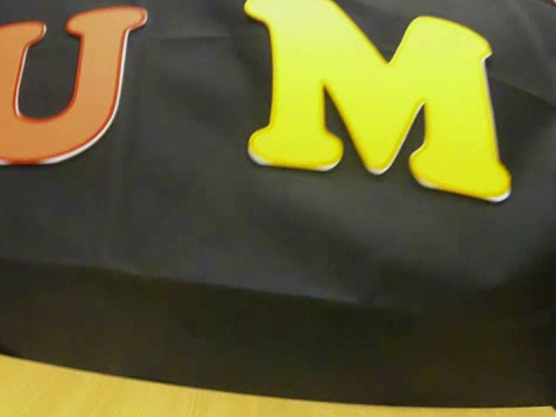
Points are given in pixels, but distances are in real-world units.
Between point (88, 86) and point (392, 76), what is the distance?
0.40 meters

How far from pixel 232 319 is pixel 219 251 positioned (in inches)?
3.81

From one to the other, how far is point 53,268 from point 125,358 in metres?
0.17

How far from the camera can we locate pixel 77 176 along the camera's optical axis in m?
0.42

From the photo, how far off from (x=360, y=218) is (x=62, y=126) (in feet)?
1.30

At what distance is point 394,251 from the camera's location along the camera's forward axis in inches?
17.36

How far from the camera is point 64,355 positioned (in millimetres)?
416

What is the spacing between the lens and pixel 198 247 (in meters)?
0.43

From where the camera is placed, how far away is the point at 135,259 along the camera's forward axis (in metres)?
0.42

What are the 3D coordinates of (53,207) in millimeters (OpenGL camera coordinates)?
(-283, 11, -417)

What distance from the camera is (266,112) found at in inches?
17.64

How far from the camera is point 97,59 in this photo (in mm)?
437

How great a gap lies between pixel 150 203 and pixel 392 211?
0.29 metres

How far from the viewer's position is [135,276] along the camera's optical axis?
1.380 feet

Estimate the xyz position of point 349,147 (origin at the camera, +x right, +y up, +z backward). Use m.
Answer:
(0.090, 0.085, -0.447)

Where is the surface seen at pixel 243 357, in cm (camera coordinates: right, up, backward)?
(-3.6, -21.0, -43.5)

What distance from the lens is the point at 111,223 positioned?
424 millimetres

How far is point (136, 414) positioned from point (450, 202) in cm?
48.6
